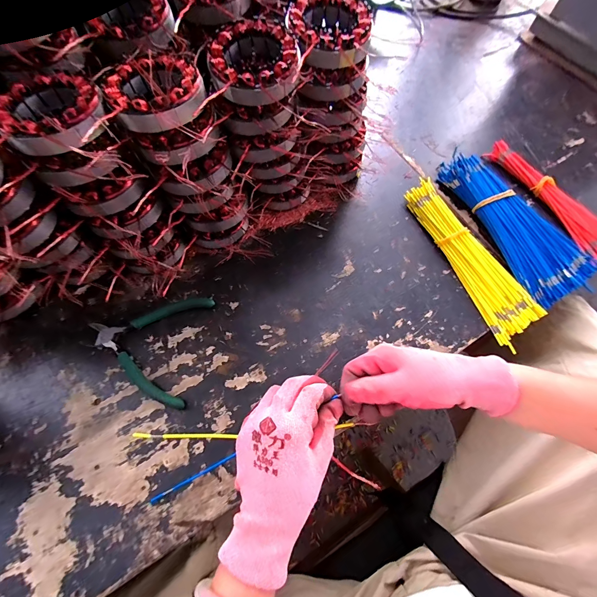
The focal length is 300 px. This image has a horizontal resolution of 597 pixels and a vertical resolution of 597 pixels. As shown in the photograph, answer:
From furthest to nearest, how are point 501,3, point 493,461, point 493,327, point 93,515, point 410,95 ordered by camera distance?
1. point 501,3
2. point 410,95
3. point 493,461
4. point 493,327
5. point 93,515

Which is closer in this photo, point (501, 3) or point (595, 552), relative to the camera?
point (595, 552)

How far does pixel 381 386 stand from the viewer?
26.2 centimetres

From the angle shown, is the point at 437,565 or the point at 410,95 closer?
the point at 437,565

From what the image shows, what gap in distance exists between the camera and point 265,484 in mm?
230

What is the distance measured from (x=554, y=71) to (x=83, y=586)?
105.6cm

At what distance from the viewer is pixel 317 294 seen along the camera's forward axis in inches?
15.23

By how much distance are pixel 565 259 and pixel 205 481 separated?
50.7 cm

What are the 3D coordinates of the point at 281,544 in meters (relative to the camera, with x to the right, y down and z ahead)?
(-0.013, 0.183, 0.218)

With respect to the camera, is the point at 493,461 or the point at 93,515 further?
the point at 493,461

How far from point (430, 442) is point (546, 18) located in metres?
0.987

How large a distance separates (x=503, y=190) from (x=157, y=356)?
0.518m

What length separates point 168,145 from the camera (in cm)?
28.4

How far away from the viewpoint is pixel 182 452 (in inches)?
12.14

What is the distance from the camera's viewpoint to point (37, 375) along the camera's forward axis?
0.344 meters

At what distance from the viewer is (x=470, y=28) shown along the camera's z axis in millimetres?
639

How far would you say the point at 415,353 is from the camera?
10.58 inches

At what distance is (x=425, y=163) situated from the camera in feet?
1.576

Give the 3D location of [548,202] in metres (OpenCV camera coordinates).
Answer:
(0.375, -0.144, 0.439)

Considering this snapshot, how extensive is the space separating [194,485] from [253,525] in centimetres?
10.0

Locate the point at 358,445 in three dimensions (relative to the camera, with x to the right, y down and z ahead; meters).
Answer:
(0.167, 0.407, 0.810)

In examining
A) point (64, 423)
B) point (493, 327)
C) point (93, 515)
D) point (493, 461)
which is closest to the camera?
point (93, 515)

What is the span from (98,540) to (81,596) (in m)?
0.040
